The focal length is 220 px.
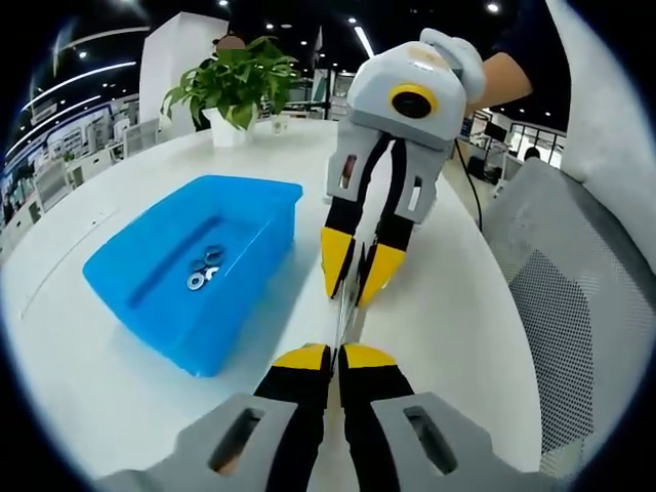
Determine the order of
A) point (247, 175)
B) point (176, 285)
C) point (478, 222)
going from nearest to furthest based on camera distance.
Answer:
point (176, 285), point (478, 222), point (247, 175)

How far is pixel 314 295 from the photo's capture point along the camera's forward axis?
0.158 metres

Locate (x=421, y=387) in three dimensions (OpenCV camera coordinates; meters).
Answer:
(0.055, 0.087, 0.103)

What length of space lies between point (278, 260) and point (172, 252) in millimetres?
107

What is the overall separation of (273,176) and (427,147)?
0.276 m

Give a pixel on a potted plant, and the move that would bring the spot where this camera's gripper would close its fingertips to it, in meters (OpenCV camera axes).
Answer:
(230, 87), offset (-0.257, -0.453, 0.269)

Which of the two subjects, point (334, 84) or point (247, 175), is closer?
point (247, 175)

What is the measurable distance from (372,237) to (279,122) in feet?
2.072

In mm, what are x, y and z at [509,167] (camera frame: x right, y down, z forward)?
(1794, -795, 1519)

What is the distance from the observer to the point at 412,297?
0.164m

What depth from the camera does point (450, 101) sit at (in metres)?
0.086

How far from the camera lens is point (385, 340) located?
0.131 metres

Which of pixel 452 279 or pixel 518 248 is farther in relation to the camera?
pixel 518 248

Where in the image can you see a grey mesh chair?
(574, 338)

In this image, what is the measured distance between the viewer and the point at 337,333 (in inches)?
5.14

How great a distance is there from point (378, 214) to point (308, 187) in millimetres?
119

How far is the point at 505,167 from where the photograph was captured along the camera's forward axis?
1595mm

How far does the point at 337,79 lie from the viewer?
4228 millimetres

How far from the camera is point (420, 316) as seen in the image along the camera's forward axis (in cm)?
14.9
